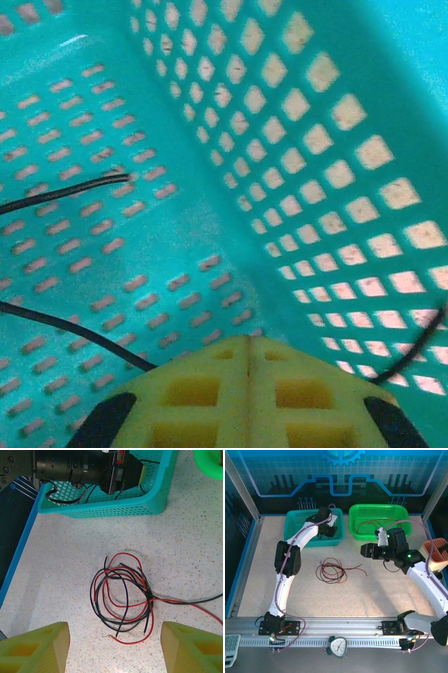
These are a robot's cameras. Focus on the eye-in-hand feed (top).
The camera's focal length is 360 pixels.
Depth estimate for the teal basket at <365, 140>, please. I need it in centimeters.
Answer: 7.8 centimeters
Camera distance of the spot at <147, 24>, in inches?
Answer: 5.4 inches
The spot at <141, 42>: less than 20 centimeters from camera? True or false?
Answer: True
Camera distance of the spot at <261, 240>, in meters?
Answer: 0.143 meters
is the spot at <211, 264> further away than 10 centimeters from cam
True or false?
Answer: True
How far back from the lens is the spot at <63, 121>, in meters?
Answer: 0.158 meters
